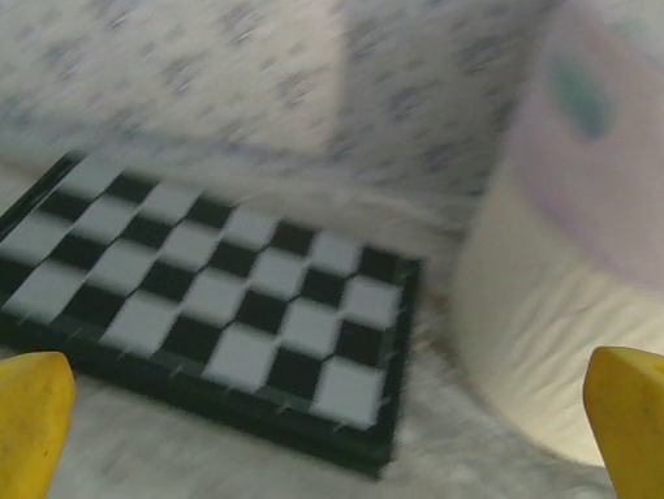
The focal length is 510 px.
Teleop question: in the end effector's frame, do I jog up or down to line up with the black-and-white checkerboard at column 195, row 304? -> down
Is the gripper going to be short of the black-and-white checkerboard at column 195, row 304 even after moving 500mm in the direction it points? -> No
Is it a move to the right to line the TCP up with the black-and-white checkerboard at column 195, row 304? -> No
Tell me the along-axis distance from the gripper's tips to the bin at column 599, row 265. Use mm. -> 163
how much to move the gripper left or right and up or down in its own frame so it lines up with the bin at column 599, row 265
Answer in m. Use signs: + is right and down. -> 0.149, 0.085
